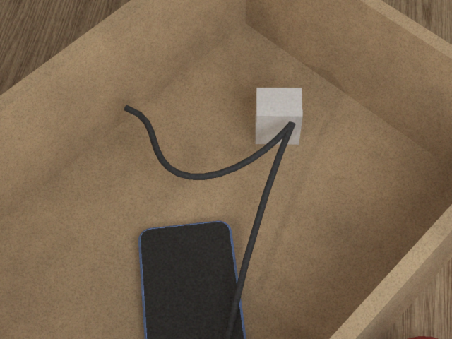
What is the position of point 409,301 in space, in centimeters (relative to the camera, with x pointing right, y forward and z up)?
(13.8, 57.8, -9.9)

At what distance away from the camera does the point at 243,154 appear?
0.669m

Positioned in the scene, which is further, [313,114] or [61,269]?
[313,114]

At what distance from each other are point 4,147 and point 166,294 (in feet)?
0.542

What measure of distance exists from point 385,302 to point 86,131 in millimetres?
302

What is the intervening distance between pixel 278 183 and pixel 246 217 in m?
0.043

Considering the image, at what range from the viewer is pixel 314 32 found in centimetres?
67.5

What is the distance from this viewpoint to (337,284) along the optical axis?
23.82 inches

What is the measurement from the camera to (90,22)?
75.3 cm

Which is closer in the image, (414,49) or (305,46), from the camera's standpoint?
(414,49)

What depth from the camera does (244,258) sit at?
588 mm

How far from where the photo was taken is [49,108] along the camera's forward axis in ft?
1.944

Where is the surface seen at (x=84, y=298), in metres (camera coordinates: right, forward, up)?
(-0.110, 0.600, -0.100)

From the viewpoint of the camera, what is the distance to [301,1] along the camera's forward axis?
2.163ft

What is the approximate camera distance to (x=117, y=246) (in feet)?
2.046

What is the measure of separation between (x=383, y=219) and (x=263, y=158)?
11.4 cm

